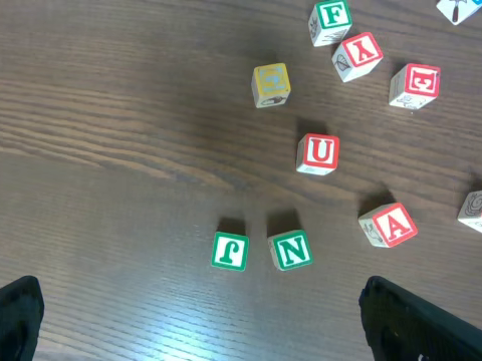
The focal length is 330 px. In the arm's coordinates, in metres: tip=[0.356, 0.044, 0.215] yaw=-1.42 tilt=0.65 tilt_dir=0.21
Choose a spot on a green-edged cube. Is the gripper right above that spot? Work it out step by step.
Green-edged cube: at (230, 244)
Where the gripper would land: (208, 260)
Offset right in the picture ≈ 0.020 m
Offset up in the picture ≈ 0.015 m
Picture right, in the arm's axes = (cos(yaw), sin(yaw)) = (cos(-1.42), sin(-1.42)) = (0.150, -0.989)
Picture up, in the arm's axes = (-sin(yaw), cos(yaw)) = (0.989, 0.150)
Move = offset right × picture right + offset up × picture up = 0.020 × (0.150, -0.989) + 0.015 × (0.989, 0.150) = (0.018, -0.018) m
Goal = tip + move = (0.356, 0.044) + (0.018, -0.018) = (0.374, 0.026) m
Length of the move = √(0.018² + (-0.018)²) = 0.025 m
Lined up (within 0.02 m)? 0.025 ≥ 0.02, so no
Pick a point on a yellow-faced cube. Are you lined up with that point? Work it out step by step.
Yellow-faced cube: at (270, 80)
Where the gripper would land: (208, 260)
Offset right in the picture ≈ 0.060 m
Offset up in the picture ≈ 0.169 m
Picture right, in the arm's axes = (cos(yaw), sin(yaw)) = (cos(-1.42), sin(-1.42)) = (0.150, -0.989)
Picture up, in the arm's axes = (-sin(yaw), cos(yaw)) = (0.989, 0.150)
Move = offset right × picture right + offset up × picture up = 0.060 × (0.150, -0.989) + 0.169 × (0.989, 0.150) = (0.176, -0.034) m
Goal = tip + move = (0.356, 0.044) + (0.176, -0.034) = (0.532, 0.010) m
Length of the move = √(0.176² + (-0.034)²) = 0.179 m
Lined up (within 0.02 m)? 0.179 ≥ 0.02, so no
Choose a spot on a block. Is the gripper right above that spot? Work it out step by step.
Block: at (330, 18)
Where the gripper would land: (208, 260)
Offset right in the picture ≈ 0.121 m
Offset up in the picture ≈ 0.233 m
Picture right, in the arm's axes = (cos(yaw), sin(yaw)) = (cos(-1.42), sin(-1.42)) = (0.150, -0.989)
Picture up, in the arm's axes = (-sin(yaw), cos(yaw)) = (0.989, 0.150)
Move = offset right × picture right + offset up × picture up = 0.121 × (0.150, -0.989) + 0.233 × (0.989, 0.150) = (0.249, -0.085) m
Goal = tip + move = (0.356, 0.044) + (0.249, -0.085) = (0.605, -0.041) m
Length of the move = √(0.249² + (-0.085)²) = 0.263 m
Lined up (within 0.02 m)? 0.263 ≥ 0.02, so no
